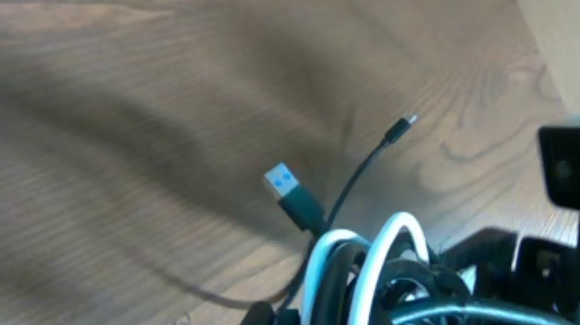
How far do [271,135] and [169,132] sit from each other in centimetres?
7.9

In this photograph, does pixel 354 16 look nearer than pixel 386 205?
No

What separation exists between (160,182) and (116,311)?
73 mm

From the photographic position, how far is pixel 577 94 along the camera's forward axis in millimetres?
755

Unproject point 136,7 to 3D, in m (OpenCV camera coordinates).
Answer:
(-0.094, -0.096, 0.315)

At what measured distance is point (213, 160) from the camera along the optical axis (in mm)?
323

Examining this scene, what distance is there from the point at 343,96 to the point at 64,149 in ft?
0.76

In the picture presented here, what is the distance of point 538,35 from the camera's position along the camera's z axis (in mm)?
761

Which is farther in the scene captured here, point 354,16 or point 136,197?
point 354,16

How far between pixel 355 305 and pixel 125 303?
212 millimetres

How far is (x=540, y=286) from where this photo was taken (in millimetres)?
228

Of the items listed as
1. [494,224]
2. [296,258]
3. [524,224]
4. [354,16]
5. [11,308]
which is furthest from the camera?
[524,224]

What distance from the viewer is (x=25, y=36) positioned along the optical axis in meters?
0.27

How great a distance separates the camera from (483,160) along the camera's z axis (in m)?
0.56

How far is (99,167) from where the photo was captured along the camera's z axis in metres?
0.27

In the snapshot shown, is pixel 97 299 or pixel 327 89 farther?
pixel 327 89

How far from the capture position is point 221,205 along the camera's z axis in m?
0.32

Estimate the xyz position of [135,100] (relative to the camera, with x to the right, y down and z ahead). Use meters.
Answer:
(-0.089, -0.036, 0.298)

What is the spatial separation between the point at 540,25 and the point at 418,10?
0.32m

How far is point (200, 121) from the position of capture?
32.5 centimetres

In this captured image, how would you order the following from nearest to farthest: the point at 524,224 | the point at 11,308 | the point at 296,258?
the point at 11,308
the point at 296,258
the point at 524,224

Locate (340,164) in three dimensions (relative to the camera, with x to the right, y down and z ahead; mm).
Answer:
(40, 2, 400)

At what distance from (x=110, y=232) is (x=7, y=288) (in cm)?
5.3
